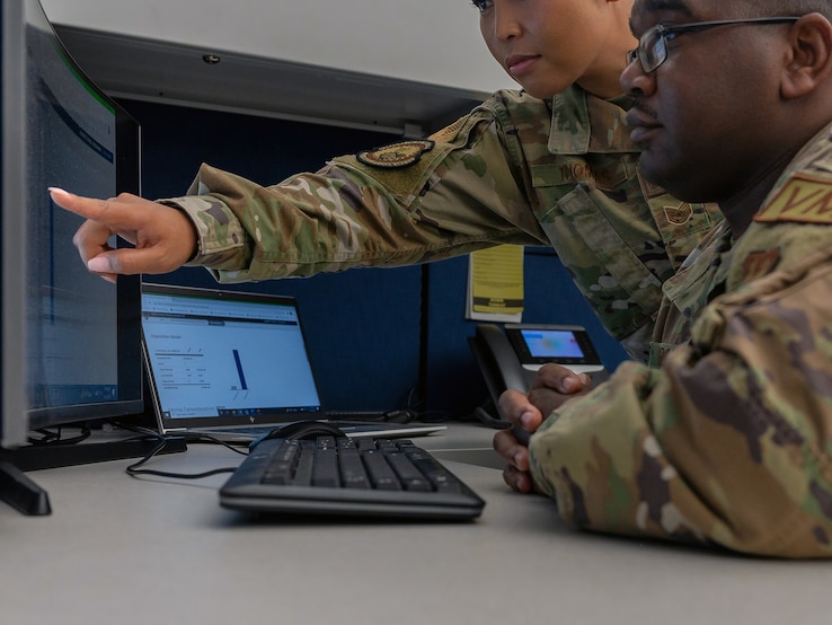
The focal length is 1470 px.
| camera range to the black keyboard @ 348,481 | 1.24 metres |
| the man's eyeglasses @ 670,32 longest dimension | 0.16 metres |
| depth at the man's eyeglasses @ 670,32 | 1.39 metres |
